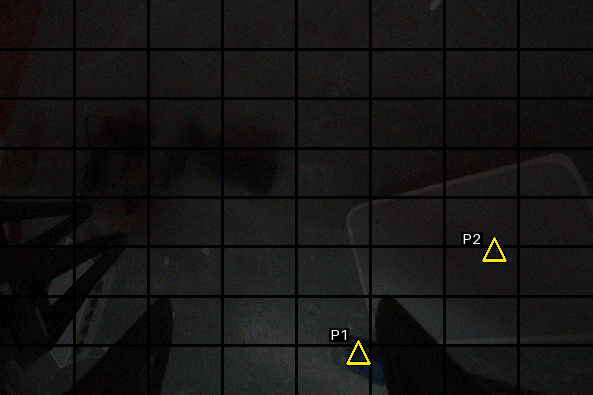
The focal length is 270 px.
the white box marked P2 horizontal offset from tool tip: 11 centimetres right.
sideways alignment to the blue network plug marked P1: 5 centimetres right.
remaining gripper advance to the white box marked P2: 3 centimetres.
